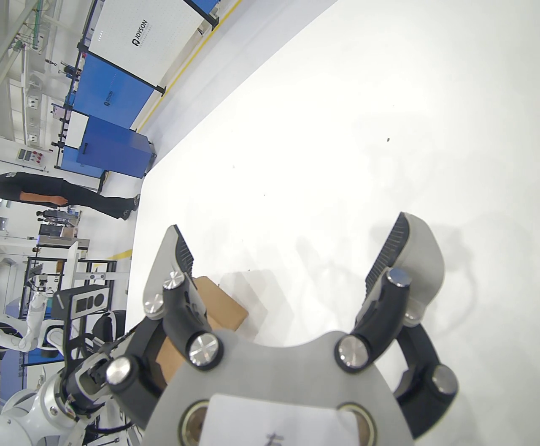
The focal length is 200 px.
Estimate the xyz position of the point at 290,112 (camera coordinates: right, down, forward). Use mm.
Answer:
(18, -152, 307)

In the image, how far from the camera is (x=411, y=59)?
0.645 ft

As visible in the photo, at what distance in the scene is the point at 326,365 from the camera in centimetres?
5.4

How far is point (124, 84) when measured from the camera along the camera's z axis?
2922 mm

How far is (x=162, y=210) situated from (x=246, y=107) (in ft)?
1.19

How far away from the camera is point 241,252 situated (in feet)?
1.00

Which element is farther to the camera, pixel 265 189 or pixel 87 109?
pixel 87 109

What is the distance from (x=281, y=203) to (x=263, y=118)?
0.17 metres

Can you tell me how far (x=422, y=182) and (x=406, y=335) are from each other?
0.14m

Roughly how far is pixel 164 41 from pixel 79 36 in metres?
1.38

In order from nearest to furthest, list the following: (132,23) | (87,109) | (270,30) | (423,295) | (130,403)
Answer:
(130,403), (423,295), (270,30), (132,23), (87,109)

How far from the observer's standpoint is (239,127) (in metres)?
0.40

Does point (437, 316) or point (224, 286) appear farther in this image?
point (224, 286)

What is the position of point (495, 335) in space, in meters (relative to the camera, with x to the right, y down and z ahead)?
(0.144, 0.082, 0.128)

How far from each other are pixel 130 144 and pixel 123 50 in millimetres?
1224

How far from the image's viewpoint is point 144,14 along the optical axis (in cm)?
209.9

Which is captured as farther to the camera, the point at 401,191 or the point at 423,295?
the point at 401,191

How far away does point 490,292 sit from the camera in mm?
135

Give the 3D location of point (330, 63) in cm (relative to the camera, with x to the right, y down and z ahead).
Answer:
(6.9, -20.3, 27.4)

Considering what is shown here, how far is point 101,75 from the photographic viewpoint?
8.858 ft

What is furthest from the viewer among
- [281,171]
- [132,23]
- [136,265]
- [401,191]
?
[132,23]

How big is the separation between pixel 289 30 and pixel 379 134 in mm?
1753

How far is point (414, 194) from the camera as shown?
177 mm
